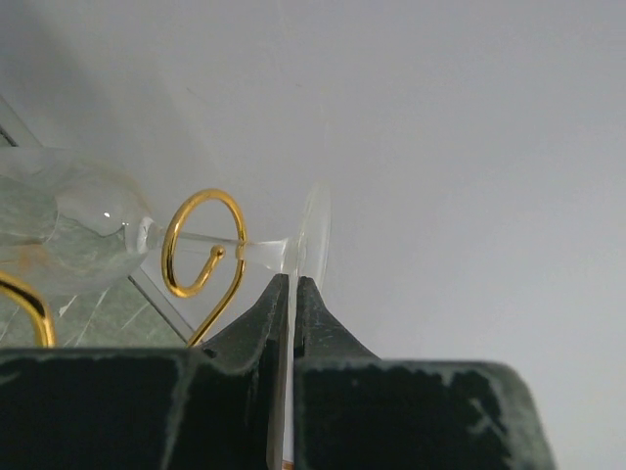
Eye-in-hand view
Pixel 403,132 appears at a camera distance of 29.0 cm.
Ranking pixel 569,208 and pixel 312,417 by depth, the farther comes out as pixel 569,208.
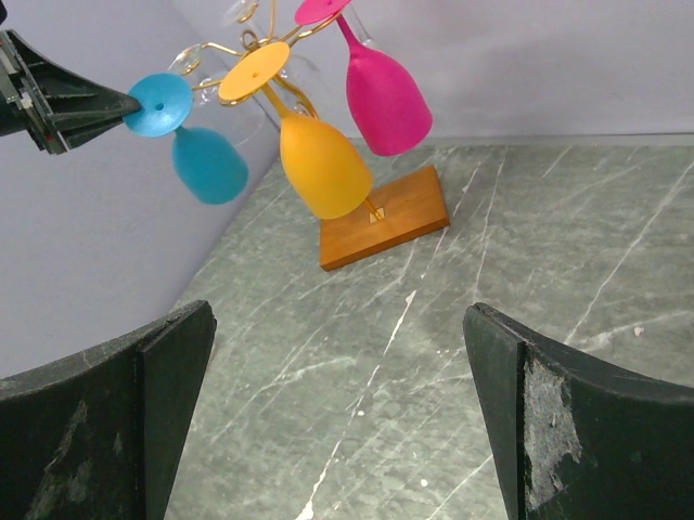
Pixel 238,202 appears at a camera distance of 94.5 cm.
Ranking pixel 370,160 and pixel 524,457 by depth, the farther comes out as pixel 370,160.
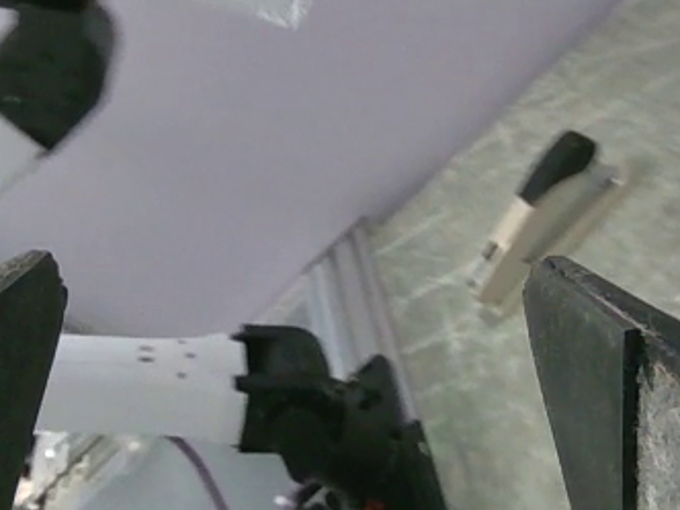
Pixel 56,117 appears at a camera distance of 40.7 cm.
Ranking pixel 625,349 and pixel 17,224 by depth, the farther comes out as pixel 17,224.
